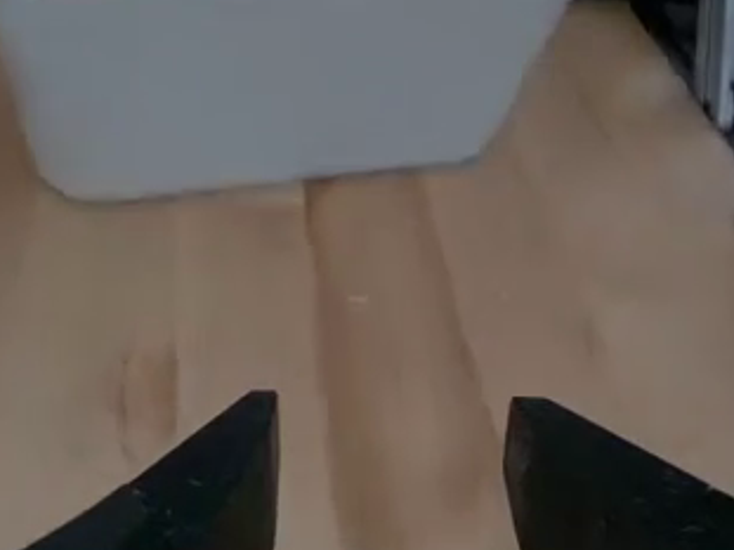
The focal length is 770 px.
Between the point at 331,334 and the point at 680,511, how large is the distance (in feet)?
0.561

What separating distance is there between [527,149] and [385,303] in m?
0.109

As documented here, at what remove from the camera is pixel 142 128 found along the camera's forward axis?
238 millimetres

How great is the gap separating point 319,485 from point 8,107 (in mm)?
187

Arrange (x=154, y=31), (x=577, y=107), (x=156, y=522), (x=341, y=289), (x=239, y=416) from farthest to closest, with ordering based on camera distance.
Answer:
(x=577, y=107), (x=341, y=289), (x=154, y=31), (x=239, y=416), (x=156, y=522)

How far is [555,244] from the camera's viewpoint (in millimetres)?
283

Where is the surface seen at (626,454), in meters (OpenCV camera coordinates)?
(0.028, 0.020, 0.084)

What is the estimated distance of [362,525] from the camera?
197 millimetres

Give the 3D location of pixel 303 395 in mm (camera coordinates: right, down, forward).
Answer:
(-19, 35, 220)

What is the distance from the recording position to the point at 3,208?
0.247 m

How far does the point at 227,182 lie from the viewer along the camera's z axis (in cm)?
26.8

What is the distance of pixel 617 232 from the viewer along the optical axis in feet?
0.961

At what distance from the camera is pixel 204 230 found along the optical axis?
0.257m

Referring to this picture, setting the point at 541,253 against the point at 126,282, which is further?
the point at 541,253

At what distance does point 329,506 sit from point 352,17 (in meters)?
0.141

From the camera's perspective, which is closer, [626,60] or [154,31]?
[154,31]

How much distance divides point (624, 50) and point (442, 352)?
0.739ft

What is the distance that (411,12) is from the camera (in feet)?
0.785

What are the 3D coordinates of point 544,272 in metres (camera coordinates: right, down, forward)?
(0.062, -0.001, 0.272)

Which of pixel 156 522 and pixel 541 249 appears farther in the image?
pixel 541 249

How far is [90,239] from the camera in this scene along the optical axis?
24.5 cm

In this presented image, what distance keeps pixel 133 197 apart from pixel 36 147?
3.5cm

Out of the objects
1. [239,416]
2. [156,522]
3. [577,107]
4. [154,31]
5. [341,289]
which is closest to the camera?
[156,522]
